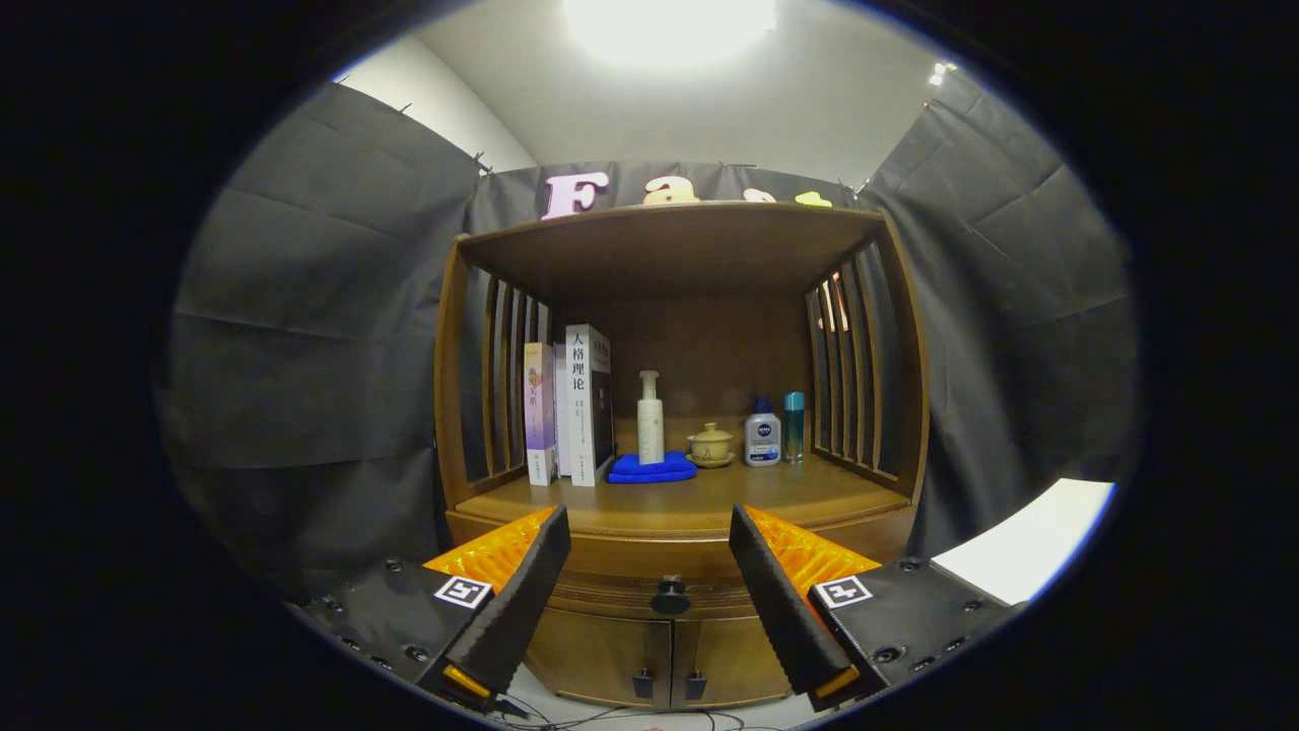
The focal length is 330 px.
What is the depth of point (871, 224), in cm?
31.4
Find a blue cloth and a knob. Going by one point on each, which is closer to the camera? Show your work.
Blue cloth: at (629, 473), depth ≈ 47.3 cm
Knob: at (670, 602), depth ≈ 24.3 cm
Depths: 24.3 < 47.3
Answer: knob
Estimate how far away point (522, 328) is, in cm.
52.5
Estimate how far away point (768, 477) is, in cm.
46.3
